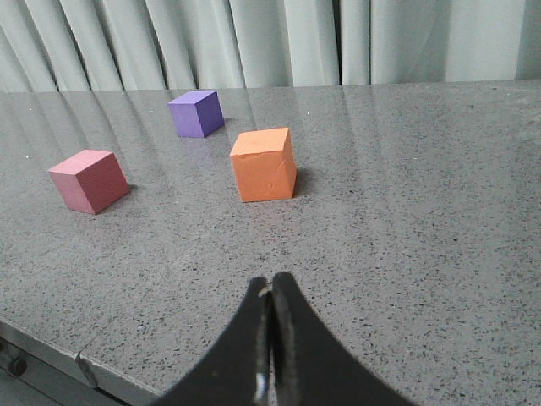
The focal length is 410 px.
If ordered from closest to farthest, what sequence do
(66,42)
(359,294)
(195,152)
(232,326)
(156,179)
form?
(232,326) < (359,294) < (156,179) < (195,152) < (66,42)

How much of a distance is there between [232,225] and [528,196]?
0.28m

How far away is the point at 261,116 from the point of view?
0.69 m

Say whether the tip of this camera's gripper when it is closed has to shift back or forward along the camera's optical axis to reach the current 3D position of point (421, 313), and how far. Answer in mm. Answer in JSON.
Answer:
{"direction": "forward", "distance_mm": 167}

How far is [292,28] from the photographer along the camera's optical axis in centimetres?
73.7

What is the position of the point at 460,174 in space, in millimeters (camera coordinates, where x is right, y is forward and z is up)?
(189, 423, 20)

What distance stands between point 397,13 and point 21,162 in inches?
26.86

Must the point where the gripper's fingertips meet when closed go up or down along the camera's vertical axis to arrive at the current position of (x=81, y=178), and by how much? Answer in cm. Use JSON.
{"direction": "up", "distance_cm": 5.0}

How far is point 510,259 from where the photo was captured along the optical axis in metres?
0.31

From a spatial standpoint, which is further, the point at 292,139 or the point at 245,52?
the point at 245,52

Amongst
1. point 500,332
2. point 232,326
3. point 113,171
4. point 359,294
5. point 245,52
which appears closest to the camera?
point 232,326

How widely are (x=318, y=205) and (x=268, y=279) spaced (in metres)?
0.11

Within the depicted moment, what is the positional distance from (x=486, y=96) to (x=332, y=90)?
255 mm

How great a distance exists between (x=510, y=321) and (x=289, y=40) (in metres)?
0.62

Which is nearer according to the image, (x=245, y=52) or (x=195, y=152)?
(x=195, y=152)

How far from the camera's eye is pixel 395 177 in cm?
44.3

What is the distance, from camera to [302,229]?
396 mm

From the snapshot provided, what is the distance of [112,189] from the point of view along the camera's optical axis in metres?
0.52

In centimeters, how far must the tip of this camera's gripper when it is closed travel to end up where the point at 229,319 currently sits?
21.1

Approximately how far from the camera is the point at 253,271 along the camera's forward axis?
35.7 cm

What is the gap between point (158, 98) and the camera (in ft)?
3.08

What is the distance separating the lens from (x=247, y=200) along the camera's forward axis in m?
0.46

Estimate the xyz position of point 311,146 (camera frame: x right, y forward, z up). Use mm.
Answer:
(51, 553, 63)

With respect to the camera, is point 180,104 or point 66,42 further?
point 66,42

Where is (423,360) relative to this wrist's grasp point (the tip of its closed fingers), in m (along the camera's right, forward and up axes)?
(0.090, 0.137, -0.070)

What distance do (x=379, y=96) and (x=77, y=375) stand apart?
0.55 meters

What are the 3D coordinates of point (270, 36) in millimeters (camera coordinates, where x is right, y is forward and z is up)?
(-7, 789, 298)
